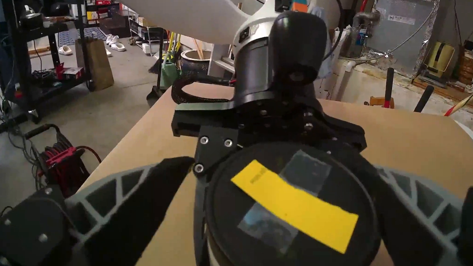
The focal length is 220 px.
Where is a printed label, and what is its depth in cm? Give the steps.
Position in the image: (397, 18)
Opposite edges: (388, 17), (415, 22)
Apparent size = √((415 − 388)² + (22 − 17)²) = 27 px
True size ≈ 15.0 cm
Depth = focal length × true size ÷ apparent size = 220 × 15.0 ÷ 27 = 122.2 cm
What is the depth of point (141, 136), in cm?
22.7
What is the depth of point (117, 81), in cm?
209.4
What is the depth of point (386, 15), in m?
1.229
